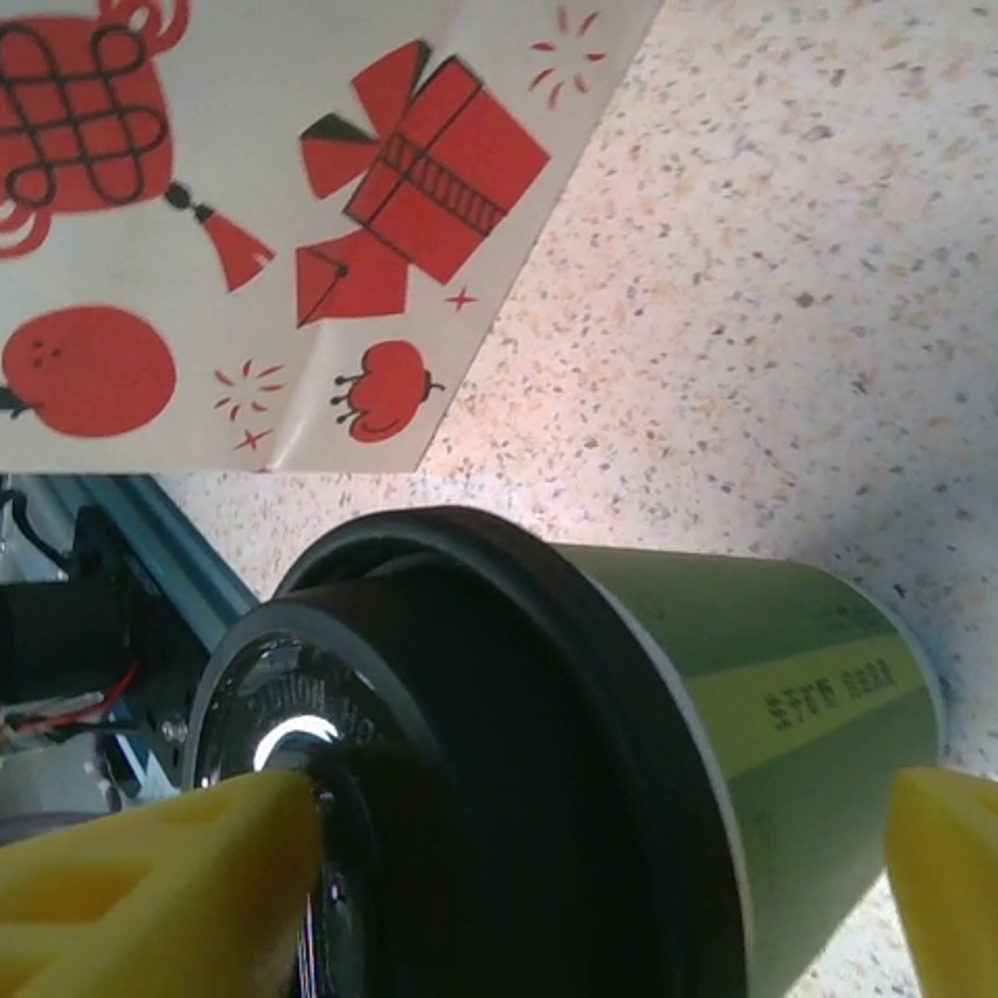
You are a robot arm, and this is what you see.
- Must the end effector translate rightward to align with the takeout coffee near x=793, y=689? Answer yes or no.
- yes
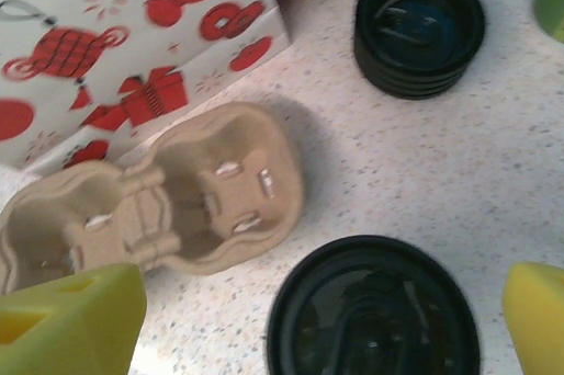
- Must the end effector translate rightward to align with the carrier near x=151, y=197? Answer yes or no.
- no
